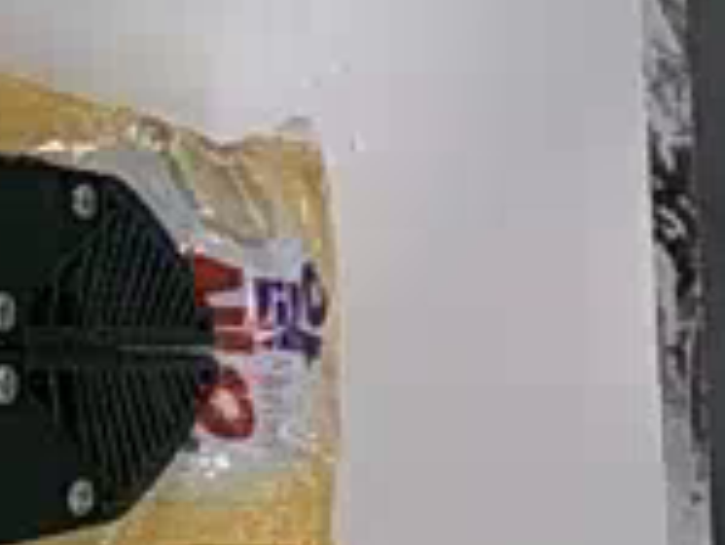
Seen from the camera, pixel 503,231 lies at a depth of 39 cm.
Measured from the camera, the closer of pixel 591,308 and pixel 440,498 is pixel 440,498.
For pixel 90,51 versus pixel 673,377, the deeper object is pixel 673,377.
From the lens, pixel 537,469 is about 38 cm away.
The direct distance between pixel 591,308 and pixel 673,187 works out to 168 cm.
